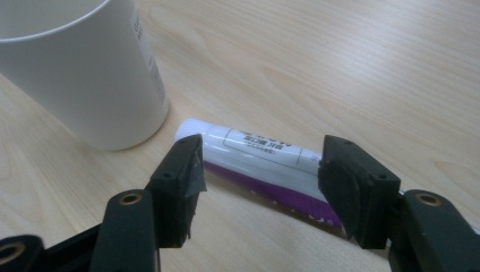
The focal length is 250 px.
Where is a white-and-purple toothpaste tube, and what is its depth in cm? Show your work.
Position in the image: (271, 167)
Opposite edges: (253, 191), (275, 141)
Size in the image = √((275 − 253)² + (191 − 141)²) = 55 px
Actual size ≈ 3.3 cm
Distance = focal length × actual size ÷ size in the image = 250 × 3.3 ÷ 55 = 15.0 cm
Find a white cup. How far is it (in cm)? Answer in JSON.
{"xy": [77, 60], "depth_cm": 10.9}
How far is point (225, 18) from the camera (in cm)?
25.6
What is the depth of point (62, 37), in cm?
9.8
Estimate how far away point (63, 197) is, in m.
0.161
